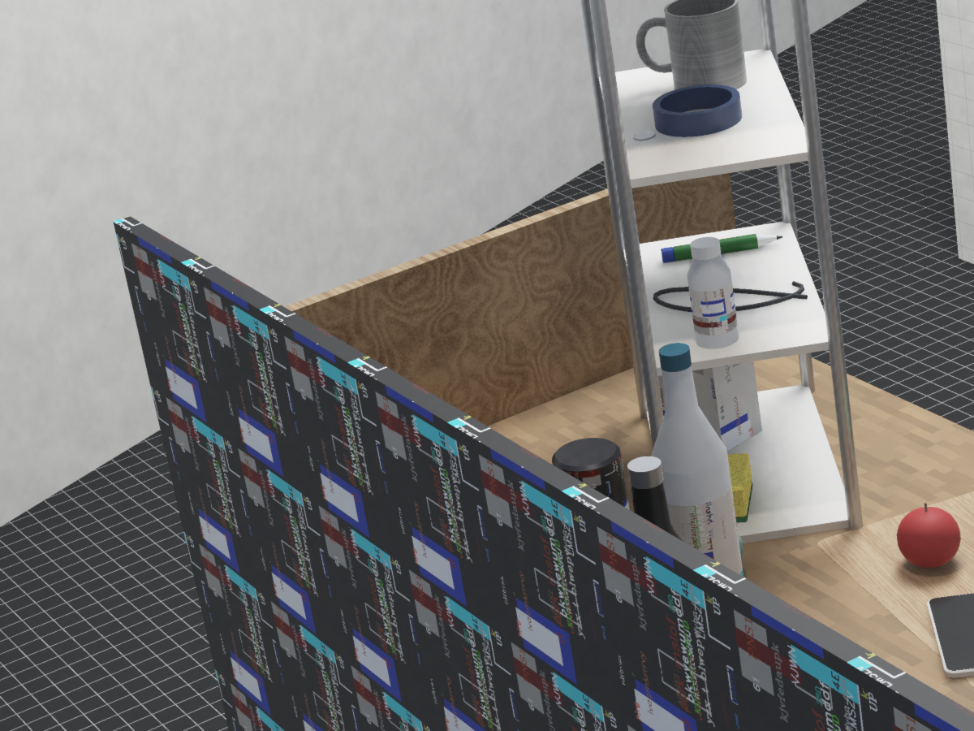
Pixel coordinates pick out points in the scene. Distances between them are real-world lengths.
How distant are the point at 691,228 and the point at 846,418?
56.0 centimetres

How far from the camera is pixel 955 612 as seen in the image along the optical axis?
8.486 ft

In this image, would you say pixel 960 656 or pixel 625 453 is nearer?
pixel 960 656

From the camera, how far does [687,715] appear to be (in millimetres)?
2045

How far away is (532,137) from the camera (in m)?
5.899

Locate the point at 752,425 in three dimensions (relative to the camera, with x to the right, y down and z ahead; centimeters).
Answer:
(30.1, 6.8, 299.6)

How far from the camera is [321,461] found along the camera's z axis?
2.550m

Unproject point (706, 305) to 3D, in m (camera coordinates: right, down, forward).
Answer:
(0.226, -0.061, 2.712)

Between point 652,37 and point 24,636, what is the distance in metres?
2.443

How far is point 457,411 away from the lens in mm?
2274

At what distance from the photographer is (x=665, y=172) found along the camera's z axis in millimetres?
2629

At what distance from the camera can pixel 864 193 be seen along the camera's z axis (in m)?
5.679

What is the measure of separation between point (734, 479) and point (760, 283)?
218 mm

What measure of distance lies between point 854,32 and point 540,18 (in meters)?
1.168

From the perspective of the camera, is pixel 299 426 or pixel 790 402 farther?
pixel 790 402

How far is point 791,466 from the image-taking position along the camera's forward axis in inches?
114.95
